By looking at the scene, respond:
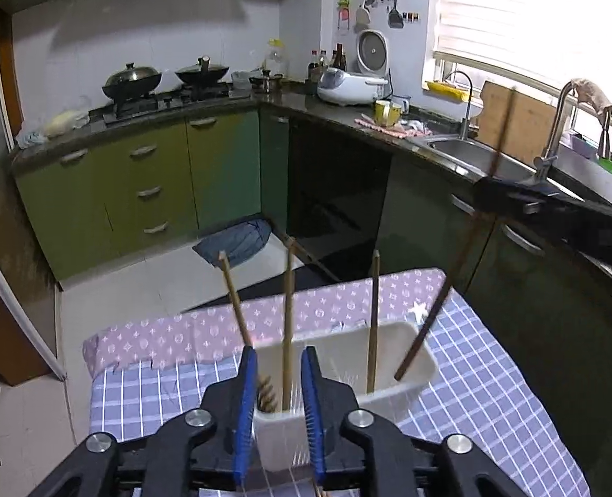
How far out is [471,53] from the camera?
1150 mm

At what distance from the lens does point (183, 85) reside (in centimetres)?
171.5

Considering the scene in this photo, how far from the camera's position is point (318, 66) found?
1.650 meters

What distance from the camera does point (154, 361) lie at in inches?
14.90

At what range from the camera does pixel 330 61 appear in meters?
1.695

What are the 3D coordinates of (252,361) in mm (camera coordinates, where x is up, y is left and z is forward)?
(-41, 19, 110)

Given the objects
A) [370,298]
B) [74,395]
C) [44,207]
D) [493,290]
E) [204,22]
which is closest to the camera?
[370,298]

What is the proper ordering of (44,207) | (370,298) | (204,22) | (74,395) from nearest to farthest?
(370,298), (74,395), (44,207), (204,22)

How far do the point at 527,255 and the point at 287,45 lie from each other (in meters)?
1.972

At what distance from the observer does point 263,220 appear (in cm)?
202.4

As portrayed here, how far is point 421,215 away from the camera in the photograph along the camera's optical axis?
993 mm

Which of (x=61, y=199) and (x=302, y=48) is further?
(x=302, y=48)

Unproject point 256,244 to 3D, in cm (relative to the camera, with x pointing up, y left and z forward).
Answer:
(2.5, 28.3, 184.0)

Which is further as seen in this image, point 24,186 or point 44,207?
point 44,207

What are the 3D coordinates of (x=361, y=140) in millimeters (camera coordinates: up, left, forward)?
(387, -201, 1101)

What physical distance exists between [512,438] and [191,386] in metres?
0.430

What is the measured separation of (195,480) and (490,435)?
41.1 cm

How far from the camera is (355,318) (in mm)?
471

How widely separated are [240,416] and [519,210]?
0.495 feet

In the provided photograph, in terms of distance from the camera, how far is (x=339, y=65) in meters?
1.657

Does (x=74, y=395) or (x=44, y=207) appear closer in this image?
(x=74, y=395)

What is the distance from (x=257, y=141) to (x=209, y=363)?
59.44 inches

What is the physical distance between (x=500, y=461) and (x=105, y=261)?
1.825 meters
